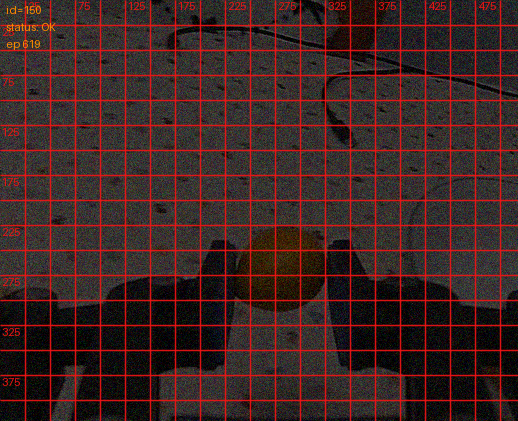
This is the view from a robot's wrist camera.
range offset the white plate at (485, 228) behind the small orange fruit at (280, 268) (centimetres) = 20.3
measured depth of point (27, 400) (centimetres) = 8.0
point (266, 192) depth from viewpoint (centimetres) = 35.0
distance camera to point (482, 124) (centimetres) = 52.0
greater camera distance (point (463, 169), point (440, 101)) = point (440, 101)
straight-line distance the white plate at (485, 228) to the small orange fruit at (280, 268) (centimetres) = 24.1
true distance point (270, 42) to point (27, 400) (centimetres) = 48.6
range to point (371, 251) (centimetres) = 33.6
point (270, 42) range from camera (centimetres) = 53.0
